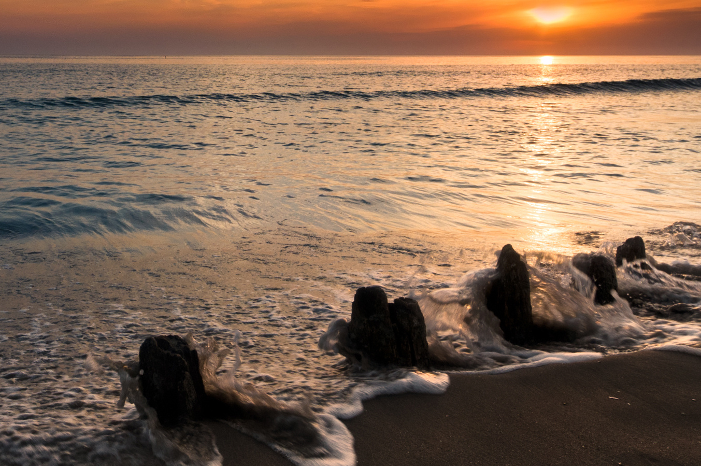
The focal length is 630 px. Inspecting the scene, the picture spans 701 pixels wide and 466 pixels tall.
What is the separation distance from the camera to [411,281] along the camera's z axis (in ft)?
19.8

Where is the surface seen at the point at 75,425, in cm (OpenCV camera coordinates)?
(-152, 106, 342)

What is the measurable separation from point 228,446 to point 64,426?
947 mm

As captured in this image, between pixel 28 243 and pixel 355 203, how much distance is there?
477cm

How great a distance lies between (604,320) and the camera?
16.2 ft

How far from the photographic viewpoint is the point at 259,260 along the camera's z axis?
6.86m

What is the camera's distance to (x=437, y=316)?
16.1 feet

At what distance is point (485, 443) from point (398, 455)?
0.48m

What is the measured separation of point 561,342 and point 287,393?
2.09m

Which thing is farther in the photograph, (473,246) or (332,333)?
(473,246)

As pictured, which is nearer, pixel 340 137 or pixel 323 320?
pixel 323 320

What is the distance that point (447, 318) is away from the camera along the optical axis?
4890 mm

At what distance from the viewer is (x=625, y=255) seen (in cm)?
599

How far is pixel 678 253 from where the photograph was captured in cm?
697

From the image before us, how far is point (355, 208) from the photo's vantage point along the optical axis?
381 inches

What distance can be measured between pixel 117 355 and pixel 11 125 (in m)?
21.7

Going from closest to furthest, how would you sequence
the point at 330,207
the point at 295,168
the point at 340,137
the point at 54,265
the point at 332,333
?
1. the point at 332,333
2. the point at 54,265
3. the point at 330,207
4. the point at 295,168
5. the point at 340,137

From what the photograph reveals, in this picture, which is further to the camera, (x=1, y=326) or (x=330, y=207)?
(x=330, y=207)

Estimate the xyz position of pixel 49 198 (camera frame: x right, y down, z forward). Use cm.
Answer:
(-499, -58, 1013)

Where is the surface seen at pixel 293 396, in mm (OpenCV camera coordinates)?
(-349, 984, 3802)

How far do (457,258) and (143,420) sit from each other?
13.9 ft

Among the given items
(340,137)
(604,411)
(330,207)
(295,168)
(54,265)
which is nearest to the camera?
(604,411)

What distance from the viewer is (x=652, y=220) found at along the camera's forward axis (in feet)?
28.8
